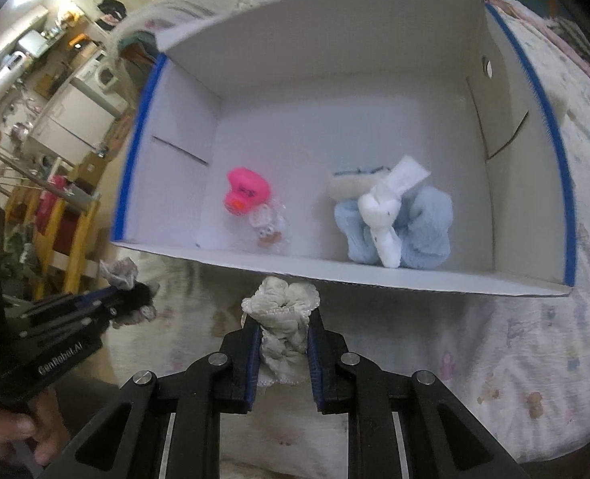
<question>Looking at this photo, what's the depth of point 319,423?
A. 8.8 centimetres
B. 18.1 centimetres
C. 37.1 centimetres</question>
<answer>B</answer>
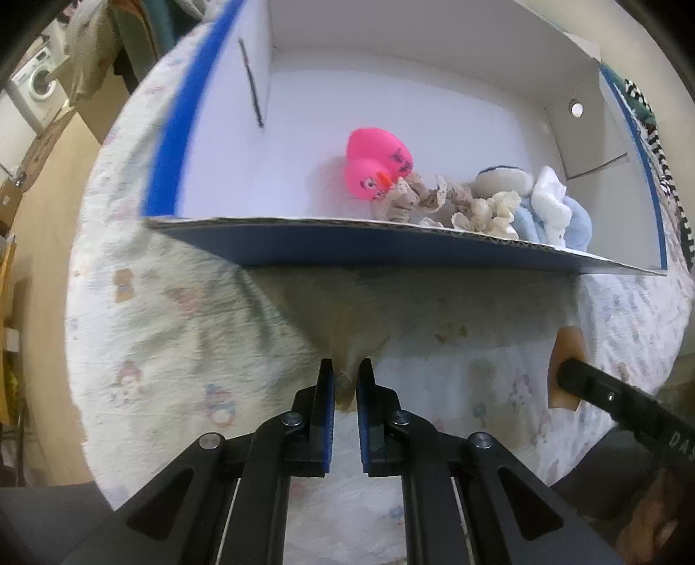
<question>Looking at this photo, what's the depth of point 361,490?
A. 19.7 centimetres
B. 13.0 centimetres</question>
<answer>B</answer>
